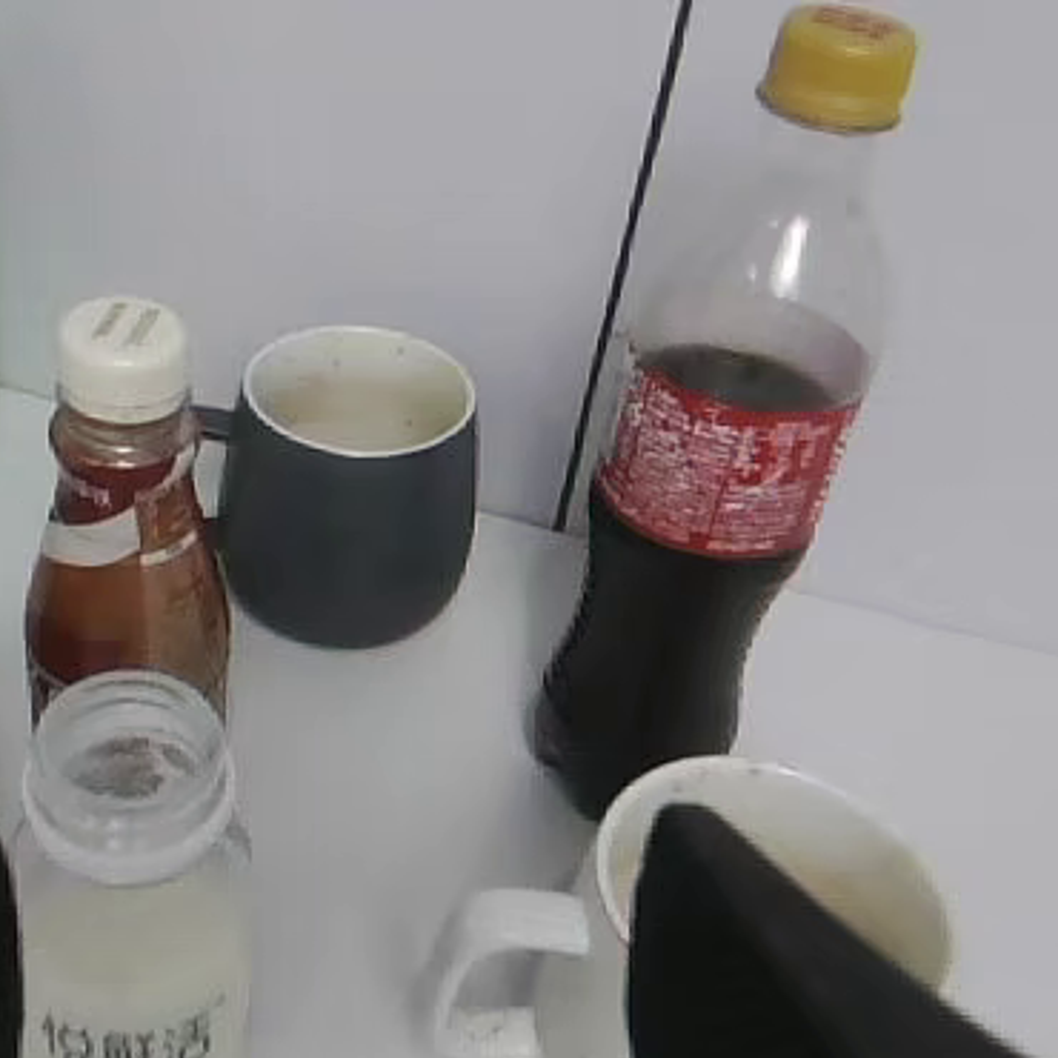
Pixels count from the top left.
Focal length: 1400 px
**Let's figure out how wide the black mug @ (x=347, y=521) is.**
Just about 83 millimetres.

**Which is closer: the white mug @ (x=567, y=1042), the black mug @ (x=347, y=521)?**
The white mug sits closer.

